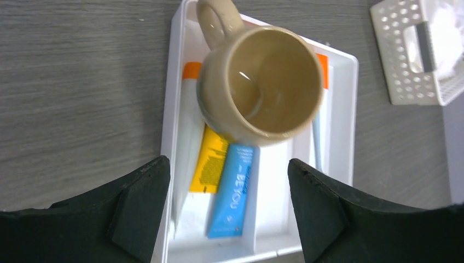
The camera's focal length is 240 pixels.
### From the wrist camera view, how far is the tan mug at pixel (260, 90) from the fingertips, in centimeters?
About 12.3 cm straight-line.

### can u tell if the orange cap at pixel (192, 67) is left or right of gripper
Left, judging by the image.

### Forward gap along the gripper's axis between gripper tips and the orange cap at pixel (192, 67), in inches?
4.8 in ahead.

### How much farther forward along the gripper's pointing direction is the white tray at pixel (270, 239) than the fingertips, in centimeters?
The white tray at pixel (270, 239): 0.8 cm.

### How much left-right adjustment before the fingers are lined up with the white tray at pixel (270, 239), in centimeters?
5.2 cm right, more or less.

